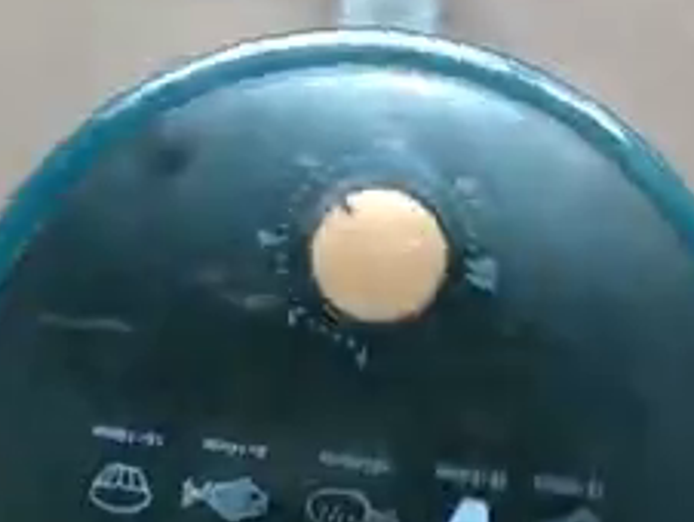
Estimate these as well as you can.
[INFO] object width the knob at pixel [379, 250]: 0.030 meters
